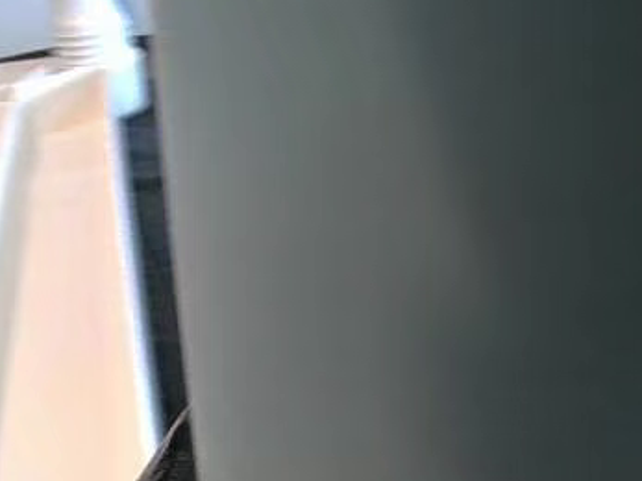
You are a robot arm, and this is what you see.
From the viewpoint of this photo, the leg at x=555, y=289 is 5cm away.
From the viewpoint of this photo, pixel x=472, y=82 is 4cm away.
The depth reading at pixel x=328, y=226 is 5cm.
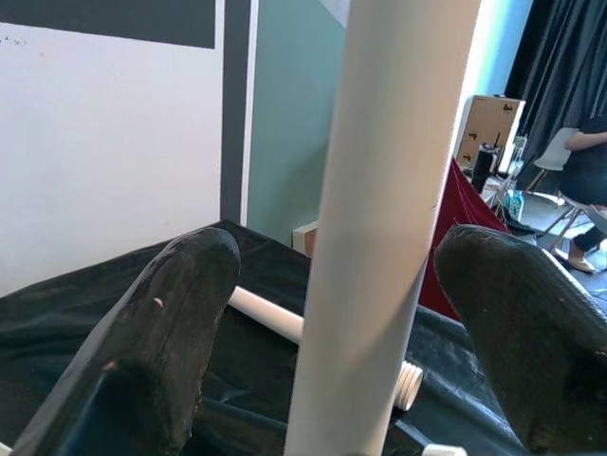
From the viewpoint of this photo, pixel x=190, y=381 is 7cm away.
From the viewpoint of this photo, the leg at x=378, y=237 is 9cm away.
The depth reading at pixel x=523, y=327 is 7cm.
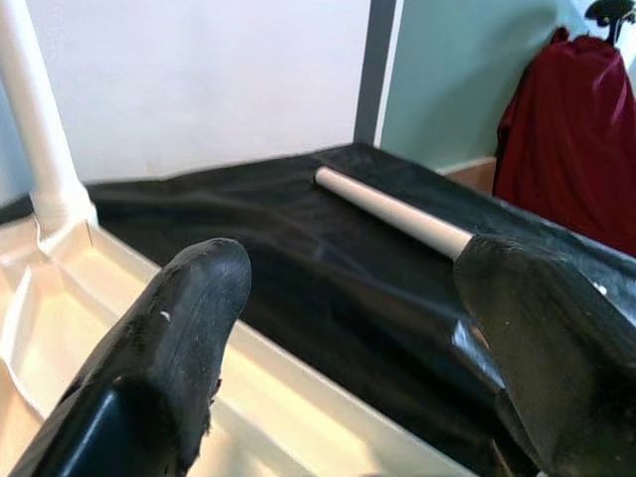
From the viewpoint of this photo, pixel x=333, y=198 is 59cm away.
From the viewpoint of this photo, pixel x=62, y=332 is 28cm away.
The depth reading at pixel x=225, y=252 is 9cm.
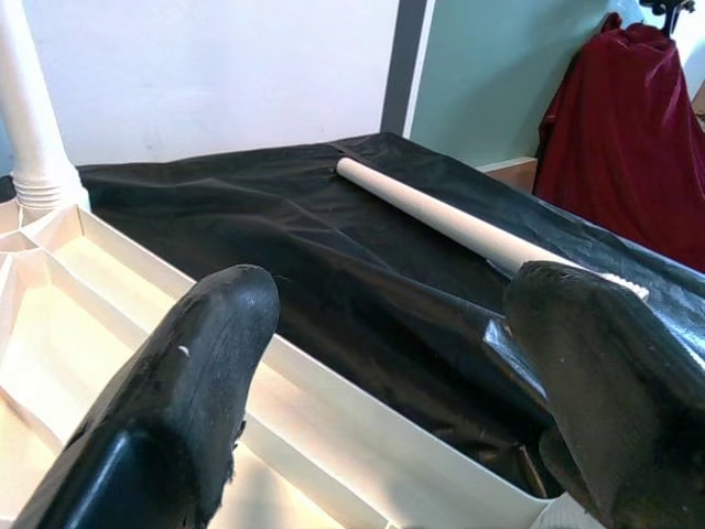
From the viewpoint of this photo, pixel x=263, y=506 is 21cm away.
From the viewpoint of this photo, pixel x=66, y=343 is 27cm away.
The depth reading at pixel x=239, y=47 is 65cm.
